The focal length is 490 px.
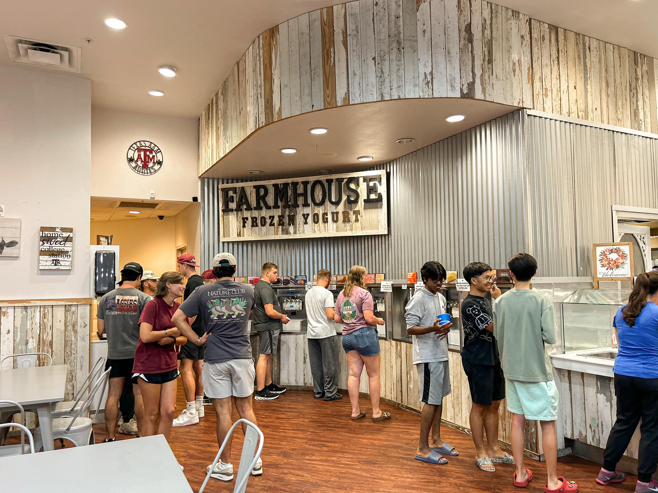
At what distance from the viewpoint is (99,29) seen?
4703 millimetres

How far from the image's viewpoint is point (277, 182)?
698cm

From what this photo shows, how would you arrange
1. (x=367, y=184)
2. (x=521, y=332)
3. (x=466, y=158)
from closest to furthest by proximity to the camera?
(x=521, y=332) → (x=466, y=158) → (x=367, y=184)

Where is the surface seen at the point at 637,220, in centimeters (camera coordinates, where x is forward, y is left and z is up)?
(508, -322, 27)

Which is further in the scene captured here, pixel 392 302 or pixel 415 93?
pixel 392 302

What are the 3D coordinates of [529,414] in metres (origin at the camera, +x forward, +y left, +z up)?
(3.32, -1.36, -1.15)

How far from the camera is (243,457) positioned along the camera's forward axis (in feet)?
6.77

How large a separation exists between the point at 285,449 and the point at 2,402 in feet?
7.51

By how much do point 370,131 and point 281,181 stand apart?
87.1 inches

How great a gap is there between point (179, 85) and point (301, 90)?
2217 mm

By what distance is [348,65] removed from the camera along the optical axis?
431 cm

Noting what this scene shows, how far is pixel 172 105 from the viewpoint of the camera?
6.64 meters

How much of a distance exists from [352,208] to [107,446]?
487 centimetres

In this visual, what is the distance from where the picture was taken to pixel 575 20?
4.60 meters

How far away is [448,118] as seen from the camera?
4.71 m

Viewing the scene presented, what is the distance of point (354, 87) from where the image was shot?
4285 mm

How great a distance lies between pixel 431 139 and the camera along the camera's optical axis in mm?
5449

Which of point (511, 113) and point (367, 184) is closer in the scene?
point (511, 113)

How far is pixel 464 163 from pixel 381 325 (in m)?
2.16

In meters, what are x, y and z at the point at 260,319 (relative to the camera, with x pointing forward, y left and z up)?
(6.14, 0.87, -0.92)

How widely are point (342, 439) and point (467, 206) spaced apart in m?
2.63

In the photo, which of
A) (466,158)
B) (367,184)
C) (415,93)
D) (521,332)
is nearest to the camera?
(521,332)

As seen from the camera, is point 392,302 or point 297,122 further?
point 392,302
